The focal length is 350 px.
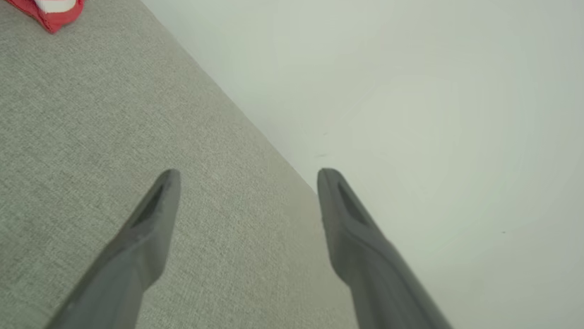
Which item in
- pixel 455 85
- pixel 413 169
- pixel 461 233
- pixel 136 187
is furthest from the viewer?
pixel 461 233

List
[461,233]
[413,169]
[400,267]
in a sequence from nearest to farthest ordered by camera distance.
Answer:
[400,267], [413,169], [461,233]

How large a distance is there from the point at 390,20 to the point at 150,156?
0.476 meters

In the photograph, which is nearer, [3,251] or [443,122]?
[3,251]

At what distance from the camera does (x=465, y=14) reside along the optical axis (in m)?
0.568

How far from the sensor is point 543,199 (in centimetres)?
74.0

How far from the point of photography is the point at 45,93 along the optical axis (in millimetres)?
190

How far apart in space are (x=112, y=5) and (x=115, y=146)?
188 mm

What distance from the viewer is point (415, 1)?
21.87 inches

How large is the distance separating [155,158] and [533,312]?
1031 millimetres

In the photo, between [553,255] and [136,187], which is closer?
[136,187]

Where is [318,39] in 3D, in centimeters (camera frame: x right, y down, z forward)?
(4.3, -20.5, 57.9)

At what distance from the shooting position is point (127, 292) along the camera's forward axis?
0.066m

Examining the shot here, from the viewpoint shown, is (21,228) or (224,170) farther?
(224,170)

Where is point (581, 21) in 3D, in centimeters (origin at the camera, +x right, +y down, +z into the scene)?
(44.5, -22.1, 57.3)

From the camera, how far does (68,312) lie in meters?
0.057

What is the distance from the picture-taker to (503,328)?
0.934m

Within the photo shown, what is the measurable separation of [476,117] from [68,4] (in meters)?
0.646

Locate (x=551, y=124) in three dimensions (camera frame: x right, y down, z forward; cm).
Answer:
(45.6, -7.1, 65.8)

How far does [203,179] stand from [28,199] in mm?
136

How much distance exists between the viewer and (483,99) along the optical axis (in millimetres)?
635

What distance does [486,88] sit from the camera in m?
0.626

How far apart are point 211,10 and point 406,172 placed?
1.542 feet
